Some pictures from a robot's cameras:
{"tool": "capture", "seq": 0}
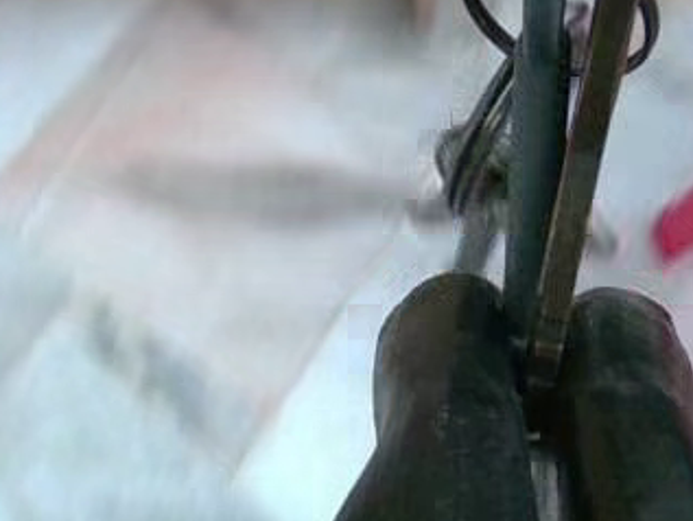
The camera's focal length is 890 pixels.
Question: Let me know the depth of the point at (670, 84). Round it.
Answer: 78 cm

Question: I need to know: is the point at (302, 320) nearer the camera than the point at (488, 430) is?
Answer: no

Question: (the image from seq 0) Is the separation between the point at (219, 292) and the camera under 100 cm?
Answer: yes

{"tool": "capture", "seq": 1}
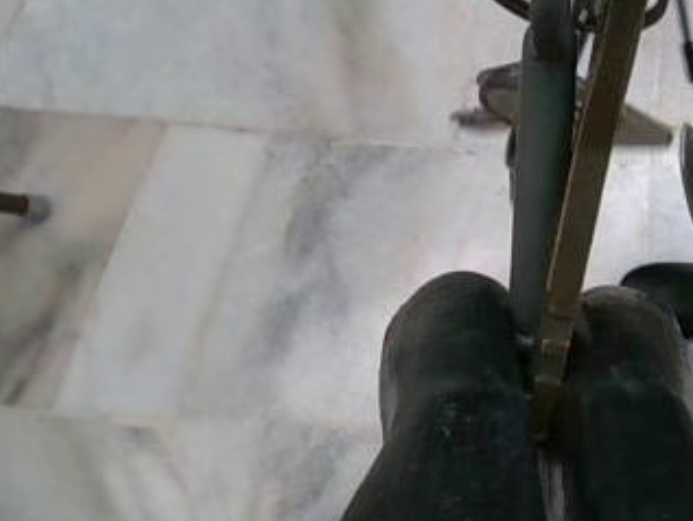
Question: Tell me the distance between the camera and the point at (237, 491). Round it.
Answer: 82 cm

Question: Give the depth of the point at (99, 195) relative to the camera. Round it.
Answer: 93 cm

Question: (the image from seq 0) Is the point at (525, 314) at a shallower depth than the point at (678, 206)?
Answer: yes

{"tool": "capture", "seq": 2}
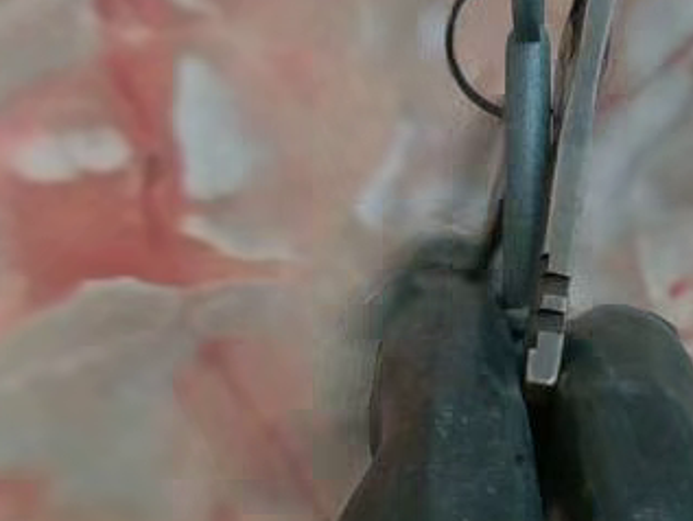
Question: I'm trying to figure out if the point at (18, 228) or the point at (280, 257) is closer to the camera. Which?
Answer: the point at (18, 228)

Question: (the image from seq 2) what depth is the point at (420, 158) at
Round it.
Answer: 24 cm

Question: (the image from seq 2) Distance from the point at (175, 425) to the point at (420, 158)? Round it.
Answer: 10 cm

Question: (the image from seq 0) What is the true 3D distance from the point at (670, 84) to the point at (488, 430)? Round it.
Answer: 78 cm

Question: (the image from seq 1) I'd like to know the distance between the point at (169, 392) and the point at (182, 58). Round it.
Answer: 34 cm

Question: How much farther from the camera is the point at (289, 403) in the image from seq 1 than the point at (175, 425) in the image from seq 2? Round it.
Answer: 58 cm

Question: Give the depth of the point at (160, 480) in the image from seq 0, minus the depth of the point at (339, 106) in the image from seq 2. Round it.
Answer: 45 cm

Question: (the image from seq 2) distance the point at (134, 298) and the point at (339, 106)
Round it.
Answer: 7 cm

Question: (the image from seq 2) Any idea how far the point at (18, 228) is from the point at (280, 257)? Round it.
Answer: 6 cm

